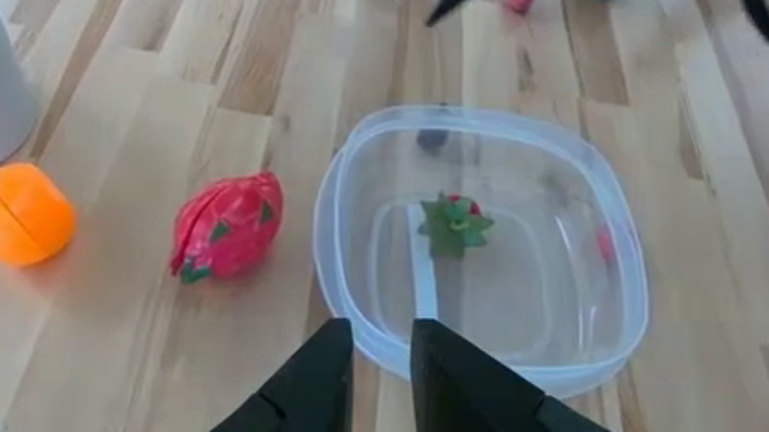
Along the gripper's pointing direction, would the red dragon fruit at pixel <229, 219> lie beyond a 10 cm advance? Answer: yes
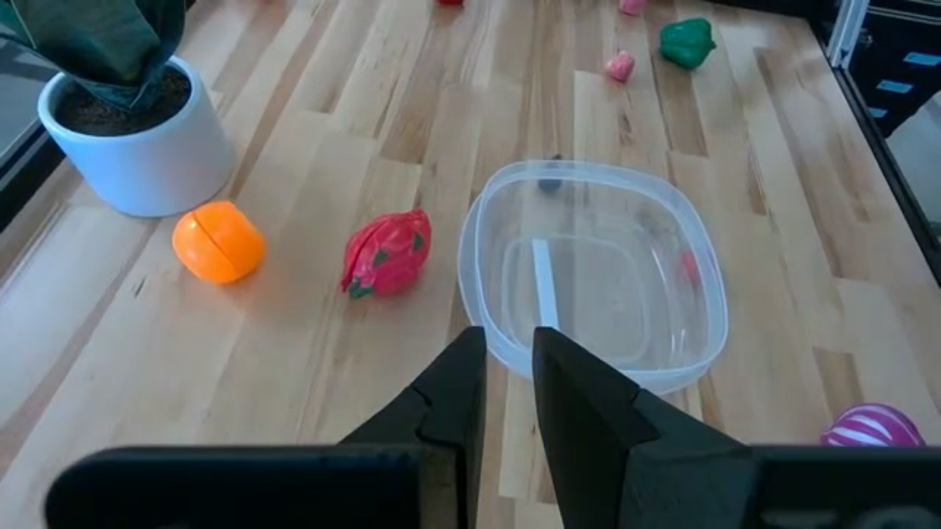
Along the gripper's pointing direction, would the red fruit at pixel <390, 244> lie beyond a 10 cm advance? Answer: yes
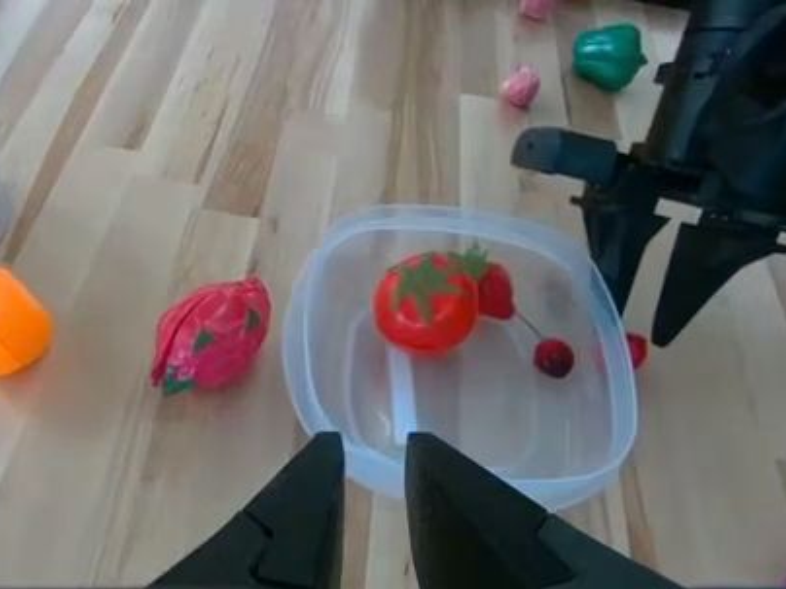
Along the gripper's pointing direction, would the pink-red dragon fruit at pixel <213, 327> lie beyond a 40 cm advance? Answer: no
